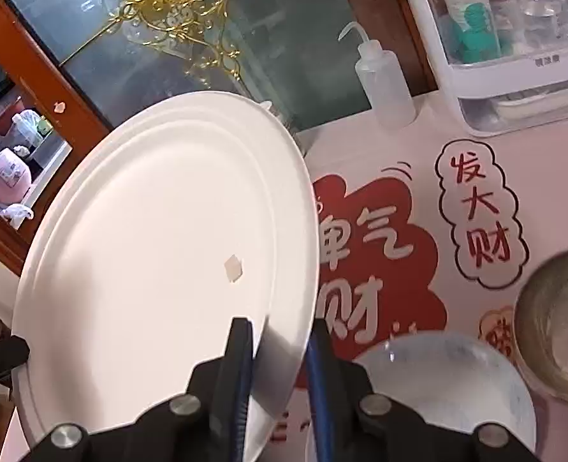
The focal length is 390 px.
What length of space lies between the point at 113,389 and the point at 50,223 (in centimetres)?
12.8

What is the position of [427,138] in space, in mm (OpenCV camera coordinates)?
(193, -124, 489)

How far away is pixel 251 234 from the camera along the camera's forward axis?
154 mm

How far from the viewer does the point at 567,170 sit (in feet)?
1.135

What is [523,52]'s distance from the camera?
331 mm

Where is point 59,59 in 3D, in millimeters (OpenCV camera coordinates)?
(-435, -334, 612)

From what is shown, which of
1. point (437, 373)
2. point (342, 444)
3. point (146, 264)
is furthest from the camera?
point (437, 373)

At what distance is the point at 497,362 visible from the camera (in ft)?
0.825

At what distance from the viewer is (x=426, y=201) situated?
16.63 inches

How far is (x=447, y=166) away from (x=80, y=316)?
418mm

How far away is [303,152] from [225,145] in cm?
43.5

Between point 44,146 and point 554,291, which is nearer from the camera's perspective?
point 554,291

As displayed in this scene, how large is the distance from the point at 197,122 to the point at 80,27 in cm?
59.1

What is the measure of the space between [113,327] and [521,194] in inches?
15.65

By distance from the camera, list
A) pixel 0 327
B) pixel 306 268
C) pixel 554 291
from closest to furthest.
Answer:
pixel 306 268
pixel 554 291
pixel 0 327

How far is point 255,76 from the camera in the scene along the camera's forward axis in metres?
0.625

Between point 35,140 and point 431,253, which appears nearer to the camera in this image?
point 431,253

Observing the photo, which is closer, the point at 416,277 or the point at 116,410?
the point at 116,410

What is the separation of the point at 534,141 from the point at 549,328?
10.54 inches

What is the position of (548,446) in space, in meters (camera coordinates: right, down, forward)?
(0.198, 0.161, 0.208)

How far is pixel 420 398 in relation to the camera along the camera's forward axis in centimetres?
28.8

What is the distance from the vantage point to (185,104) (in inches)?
7.46

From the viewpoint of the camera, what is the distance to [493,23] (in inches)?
13.45
